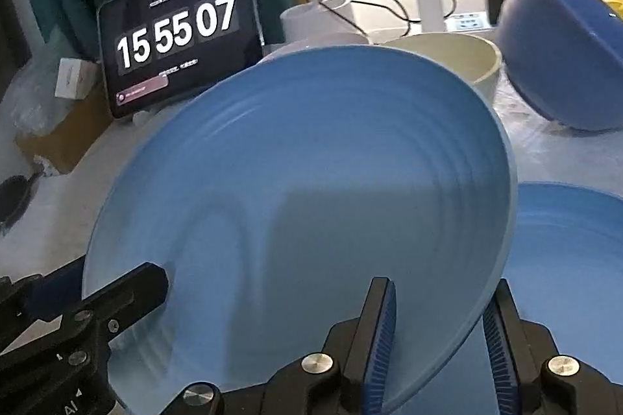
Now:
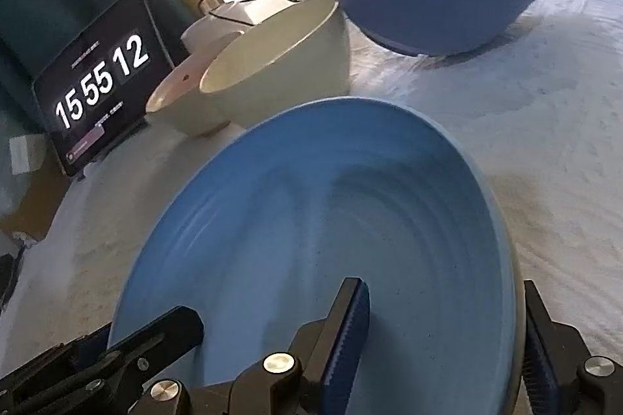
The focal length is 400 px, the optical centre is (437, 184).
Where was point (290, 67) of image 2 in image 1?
hidden
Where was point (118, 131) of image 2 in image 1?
[183, 88]
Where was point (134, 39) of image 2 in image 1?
[226, 1]
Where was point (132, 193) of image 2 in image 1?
hidden
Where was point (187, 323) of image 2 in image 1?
moved
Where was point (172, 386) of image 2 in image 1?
on the gripper
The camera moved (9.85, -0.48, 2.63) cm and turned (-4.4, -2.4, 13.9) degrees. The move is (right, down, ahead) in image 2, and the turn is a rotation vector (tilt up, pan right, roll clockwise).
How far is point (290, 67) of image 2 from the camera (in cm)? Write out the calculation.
In image 1: hidden, so can't triangulate
Depth ≈ 22.3 cm
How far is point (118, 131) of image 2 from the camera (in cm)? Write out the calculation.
In image 1: (183, 88)
Lens distortion: too large to triangulate
Depth ≈ 41.2 cm
